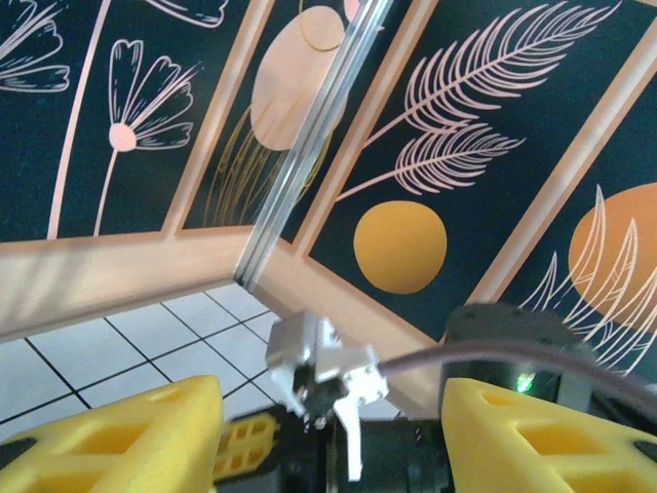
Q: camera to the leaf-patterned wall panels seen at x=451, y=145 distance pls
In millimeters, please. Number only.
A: 710
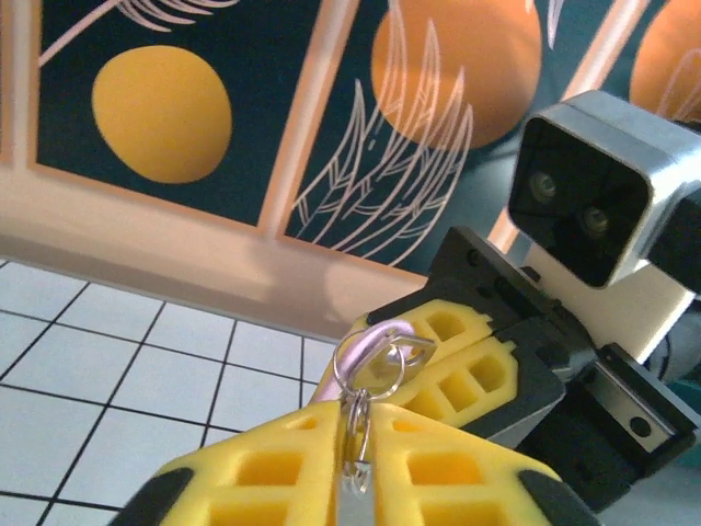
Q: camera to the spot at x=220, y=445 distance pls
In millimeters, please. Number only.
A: 72
